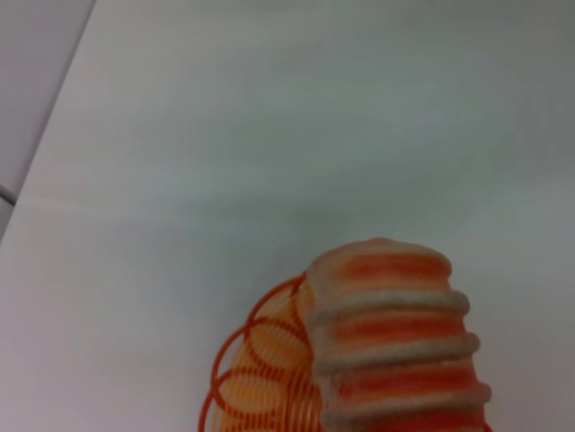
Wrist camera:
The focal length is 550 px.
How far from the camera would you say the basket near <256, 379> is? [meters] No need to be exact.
Somewhere near 0.31 meters.
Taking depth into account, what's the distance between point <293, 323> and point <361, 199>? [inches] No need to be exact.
4 inches or so.
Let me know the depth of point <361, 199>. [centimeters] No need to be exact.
Roughly 35 centimeters from the viewpoint.
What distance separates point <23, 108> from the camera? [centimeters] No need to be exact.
Approximately 43 centimeters.
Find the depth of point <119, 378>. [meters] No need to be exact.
0.34 meters, roughly.
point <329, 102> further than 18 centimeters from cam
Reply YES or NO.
YES.
